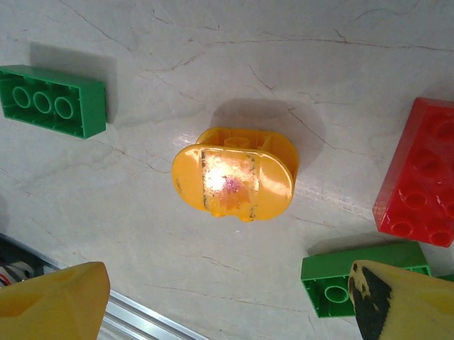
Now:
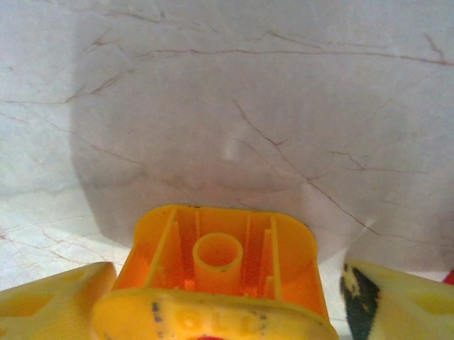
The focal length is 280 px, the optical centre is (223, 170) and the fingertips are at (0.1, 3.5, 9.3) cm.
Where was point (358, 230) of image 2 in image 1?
[321, 145]
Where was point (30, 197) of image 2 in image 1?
[143, 126]
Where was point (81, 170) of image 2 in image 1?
[173, 107]
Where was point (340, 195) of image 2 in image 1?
[307, 120]
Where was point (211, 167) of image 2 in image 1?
[238, 103]
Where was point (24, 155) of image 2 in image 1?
[146, 99]
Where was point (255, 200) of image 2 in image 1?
[261, 124]
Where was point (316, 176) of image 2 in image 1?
[293, 107]
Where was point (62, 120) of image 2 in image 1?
[168, 78]
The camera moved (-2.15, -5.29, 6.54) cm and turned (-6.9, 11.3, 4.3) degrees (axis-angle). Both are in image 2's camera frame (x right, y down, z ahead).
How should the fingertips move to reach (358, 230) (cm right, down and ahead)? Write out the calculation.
In image 1: (321, 145)
Lens distortion: small
Corrected for the turn = (321, 145) rotated by (6.9, -11.3, -4.3) degrees = (260, 107)
Disparity in y = 107 - 230 = -123 px
Pixels from centre = 107 - 170 = -63 px
Depth = (focal length * move down - pixels from centre * move ahead) / disparity = (280 * (-5.29) - (-63) * 6.54) / (-123) = (-1481.2 - (-412.02)) / (-123) = -1069.18 / (-123) = 8.7 cm
Right of the camera = (x - centre x) * depth / focal length = (358 - 223) * 8.7 / 280 = 4.2 cm
Down from the camera = (y - centre y) * depth / focal length = (230 - 170) * 8.7 / 280 = 1.9 cm
From the fingertips = (right, down, depth) - fingertips = (4.2, 1.9, 8.7) - (0.1, 3.5, 9.3) = (4.1, -1.6, -0.6) cm
Is that point where the fingertips would close? maybe
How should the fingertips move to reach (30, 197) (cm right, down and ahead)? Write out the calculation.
In image 1: (143, 126)
Lens distortion: small
Corrected for the turn = (143, 126) rotated by (6.9, -11.3, -4.3) degrees = (71, 94)
Disparity in y = 94 - 197 = -103 px
Pixels from centre = 94 - 170 = -76 px
Depth = (focal length * move down - pixels from centre * move ahead) / disparity = (280 * (-5.29) - (-76) * 6.54) / (-103) = (-1481.2 - (-497.04)) / (-103) = -984.16 / (-103) = 9.6 cm
Right of the camera = (x - centre x) * depth / focal length = (30 - 223) * 9.6 / 280 = -6.6 cm
Down from the camera = (y - centre y) * depth / focal length = (197 - 170) * 9.6 / 280 = 0.9 cm
From the fingertips = (right, down, depth) - fingertips = (-6.6, 0.9, 9.6) - (0.1, 3.5, 9.3) = (-6.7, -2.6, 0.3) cm
Is that point where the fingertips would close? no
